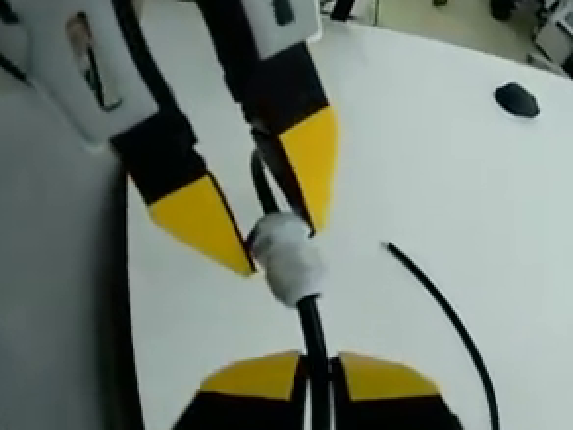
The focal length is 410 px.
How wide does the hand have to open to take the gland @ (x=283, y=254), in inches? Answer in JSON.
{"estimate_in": 0.8}
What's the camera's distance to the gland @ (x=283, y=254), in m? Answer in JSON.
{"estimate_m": 0.128}
